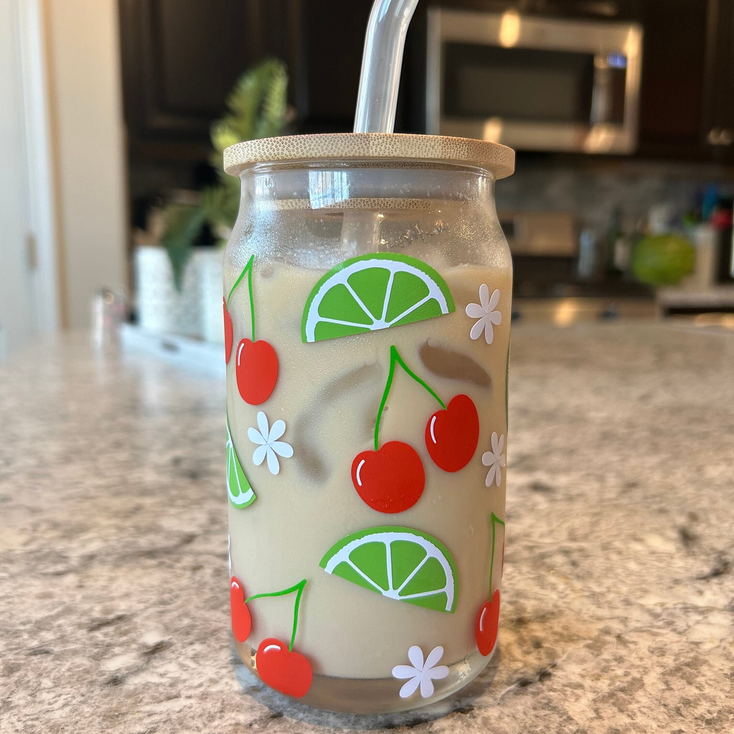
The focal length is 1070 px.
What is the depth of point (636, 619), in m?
0.336
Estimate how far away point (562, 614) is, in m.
0.339
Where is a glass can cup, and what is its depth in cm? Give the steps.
Location: (365, 415)
Edges: (365, 711), (369, 133)
Size in the image = √((369 − 365)² + (711 − 133)²) = 578 px
True size ≈ 15.1 cm
Distance from the camera = focal length × true size ÷ size in the image = 1070 × 15.1 ÷ 578 = 28.0 cm
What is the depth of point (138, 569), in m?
0.374
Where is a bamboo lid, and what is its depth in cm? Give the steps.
Location: (371, 150)
Edges: (226, 148), (512, 150)
Size in the image = √((512 − 226)² + (150 − 148)²) = 286 px
True size ≈ 7.1 cm
Distance from the camera = focal length × true size ÷ size in the image = 1070 × 7.1 ÷ 286 = 26.6 cm
